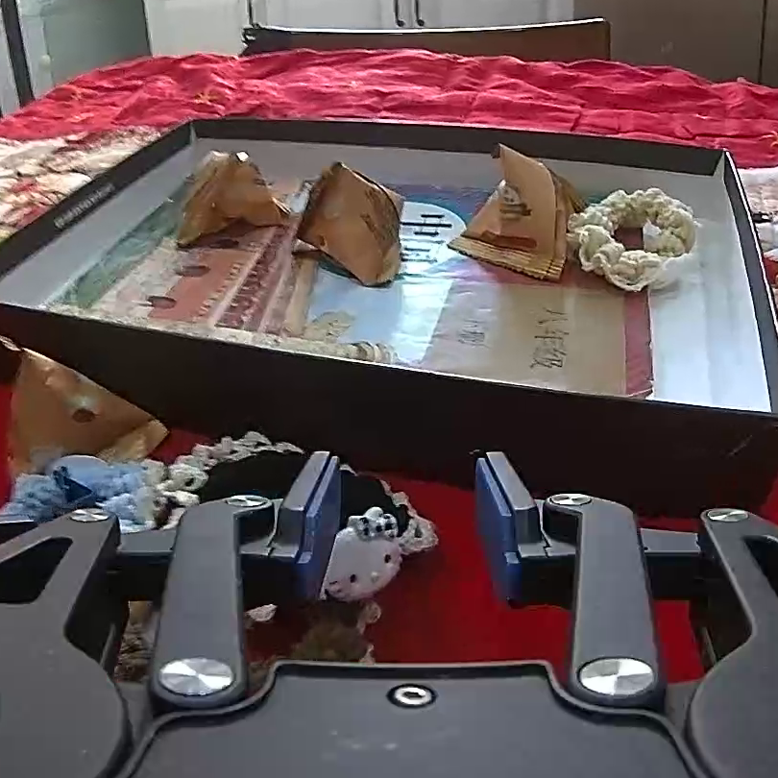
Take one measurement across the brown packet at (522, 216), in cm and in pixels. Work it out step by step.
Physical size ≈ 4.8 cm
Opposite edges: (502, 265), (545, 166)
Size in the image = √((545 − 502)² + (265 − 166)²) = 108 px
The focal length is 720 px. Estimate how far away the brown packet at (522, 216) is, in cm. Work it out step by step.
Depth = focal length × physical size ÷ size in the image = 720 × 4.8 ÷ 108 = 32.0 cm
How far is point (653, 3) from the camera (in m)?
1.295
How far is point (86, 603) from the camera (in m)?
0.067
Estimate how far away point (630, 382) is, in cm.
24.3
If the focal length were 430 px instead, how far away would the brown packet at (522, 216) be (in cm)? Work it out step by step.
Depth = focal length × physical size ÷ size in the image = 430 × 4.8 ÷ 108 = 19.1 cm
